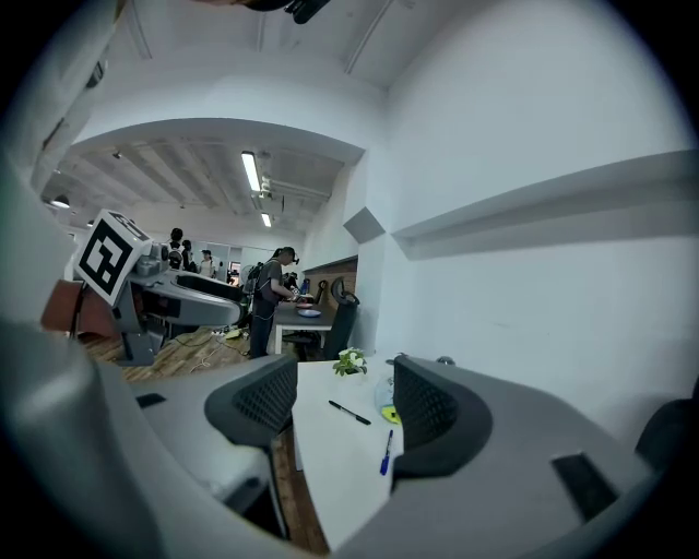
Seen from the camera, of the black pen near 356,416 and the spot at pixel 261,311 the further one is the spot at pixel 261,311.
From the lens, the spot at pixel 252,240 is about 411 centimeters away.
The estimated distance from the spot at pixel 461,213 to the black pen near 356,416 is 81 centimeters.
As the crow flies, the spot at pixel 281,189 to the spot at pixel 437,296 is 308 centimeters.
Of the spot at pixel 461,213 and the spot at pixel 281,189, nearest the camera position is the spot at pixel 461,213.
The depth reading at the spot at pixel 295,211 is 409 centimeters.
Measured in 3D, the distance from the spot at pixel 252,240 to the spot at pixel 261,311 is 319 centimeters.
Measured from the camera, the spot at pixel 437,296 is 78 centimeters away.
